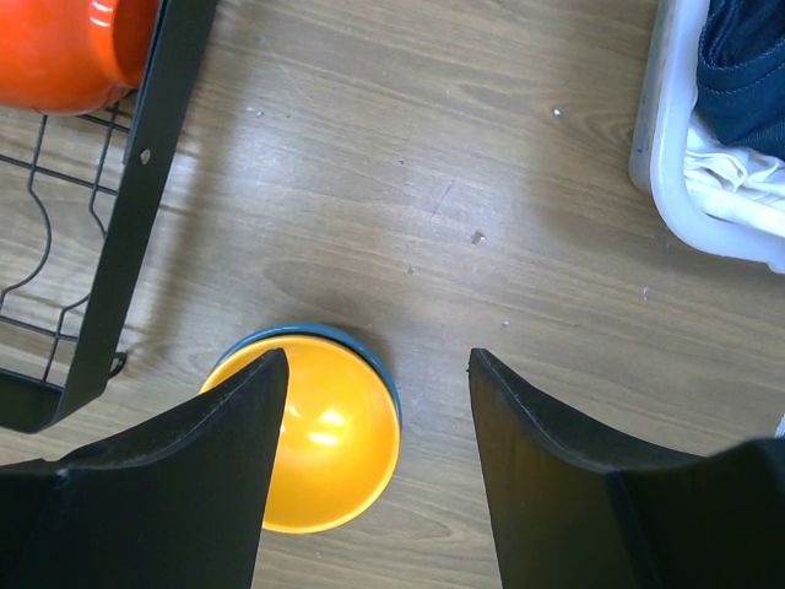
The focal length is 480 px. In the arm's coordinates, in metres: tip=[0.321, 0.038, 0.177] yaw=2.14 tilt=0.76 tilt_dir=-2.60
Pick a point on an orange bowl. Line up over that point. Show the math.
Orange bowl: at (339, 444)
Going straight down, the gripper lands at: (380, 300)
Offset right in the picture ≈ -0.026 m
Offset up in the picture ≈ -0.085 m
Picture right, in the arm's axes = (cos(yaw), sin(yaw)) = (cos(2.14), sin(2.14)) = (-0.539, 0.842)
Picture up, in the arm's axes = (-sin(yaw), cos(yaw)) = (-0.842, -0.539)
Move = offset right × picture right + offset up × picture up = -0.026 × (-0.539, 0.842) + (-0.085) × (-0.842, -0.539) = (0.086, 0.024) m
Target = tip + move = (0.321, 0.038) + (0.086, 0.024) = (0.407, 0.062) m
Distance to move = √(0.086² + 0.024²) = 0.089 m
Lined up before moving (within 0.02 m)? 0.089 ≥ 0.02, so no
